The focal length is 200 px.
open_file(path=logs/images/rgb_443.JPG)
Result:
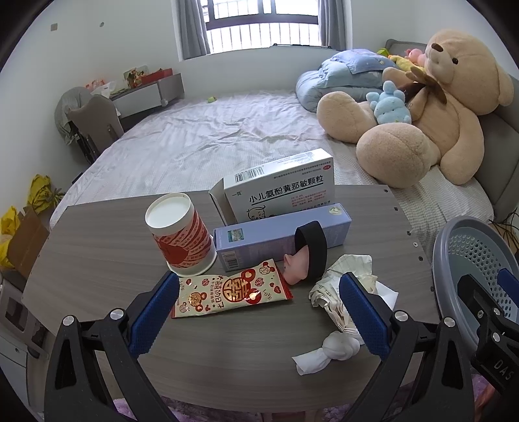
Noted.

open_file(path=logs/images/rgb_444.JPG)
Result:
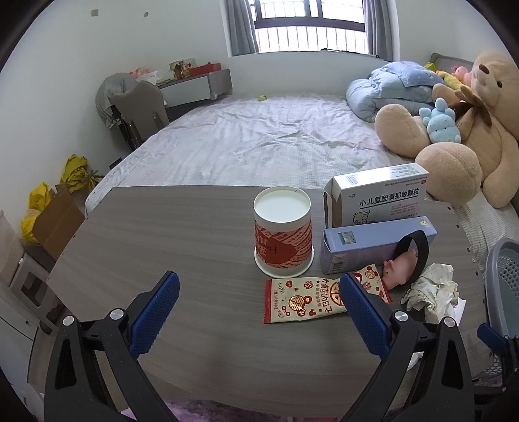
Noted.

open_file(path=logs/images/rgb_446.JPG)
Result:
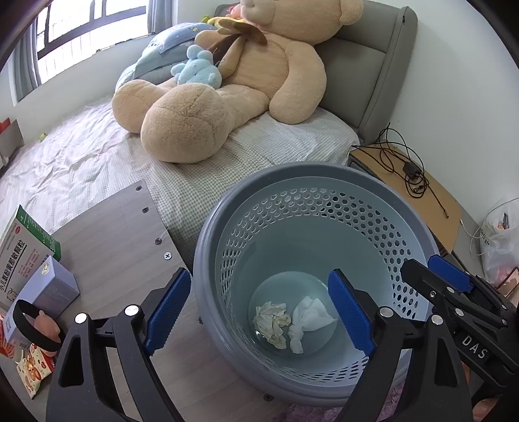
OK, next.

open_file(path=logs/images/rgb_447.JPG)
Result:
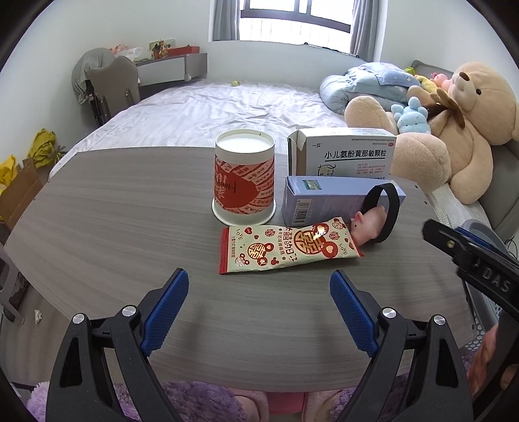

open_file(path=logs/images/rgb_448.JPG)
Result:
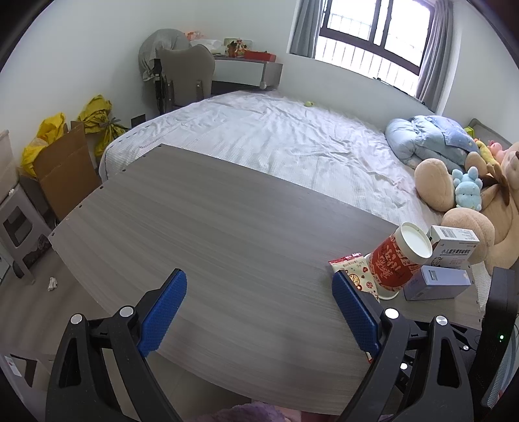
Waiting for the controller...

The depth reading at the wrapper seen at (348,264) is 21.1 cm.
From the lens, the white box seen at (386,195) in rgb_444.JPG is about 18.8 cm away.
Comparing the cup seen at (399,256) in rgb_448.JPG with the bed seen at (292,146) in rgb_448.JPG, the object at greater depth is the bed.
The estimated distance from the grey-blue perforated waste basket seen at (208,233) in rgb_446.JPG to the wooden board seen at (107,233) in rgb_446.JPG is 13.6 cm.
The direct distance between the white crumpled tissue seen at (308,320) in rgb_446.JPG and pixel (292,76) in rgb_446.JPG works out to 70.2 cm.
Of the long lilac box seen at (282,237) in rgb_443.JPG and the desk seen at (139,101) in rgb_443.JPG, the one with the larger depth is the desk.
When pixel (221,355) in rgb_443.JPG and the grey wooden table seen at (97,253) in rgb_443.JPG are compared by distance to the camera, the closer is pixel (221,355) in rgb_443.JPG.
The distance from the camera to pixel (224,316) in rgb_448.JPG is 17.2 cm.
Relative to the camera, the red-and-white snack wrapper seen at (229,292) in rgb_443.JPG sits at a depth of 18.8 cm.
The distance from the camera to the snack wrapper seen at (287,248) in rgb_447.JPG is 17.0 cm.
